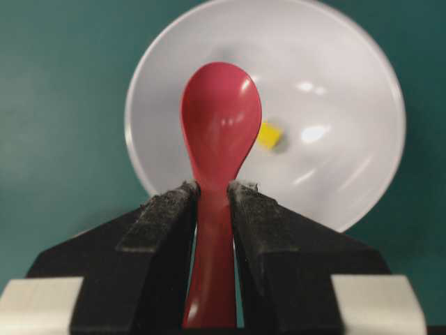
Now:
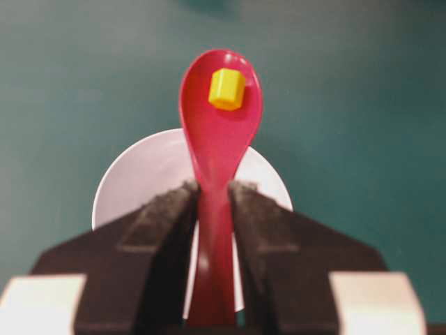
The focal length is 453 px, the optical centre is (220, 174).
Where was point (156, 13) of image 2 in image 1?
out of view
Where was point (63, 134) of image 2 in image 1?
[87, 23]
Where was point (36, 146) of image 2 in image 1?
[58, 43]
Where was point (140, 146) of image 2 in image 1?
[176, 27]
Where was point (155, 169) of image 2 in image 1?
[201, 57]
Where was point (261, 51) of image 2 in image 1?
out of view
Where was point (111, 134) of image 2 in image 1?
[145, 15]
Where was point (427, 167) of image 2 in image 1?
out of view
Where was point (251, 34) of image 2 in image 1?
out of view
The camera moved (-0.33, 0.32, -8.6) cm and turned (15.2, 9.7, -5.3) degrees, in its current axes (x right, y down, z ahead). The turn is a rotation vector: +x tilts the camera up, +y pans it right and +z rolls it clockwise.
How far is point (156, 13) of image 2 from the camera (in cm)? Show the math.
In image 1: out of view, so can't triangulate
Depth ≈ 50.6 cm
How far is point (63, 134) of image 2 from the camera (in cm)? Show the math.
In image 1: (87, 23)
Lens distortion: small
Corrected for the turn = (87, 23) rotated by (-15.2, -9.7, 5.3) degrees = (18, 128)
Parallax in x = 18 − 63 = -45 px
Pixels from centre = 18 − 220 = -202 px
Depth = (focal length × move right − pixels from centre × move ahead) / parallax = (453 × (-0.33) − (-202) × (-8.6)) / (-45) = (-149.49 − 1737.2) / (-45) = -1886.69 / (-45) = 41.9 cm
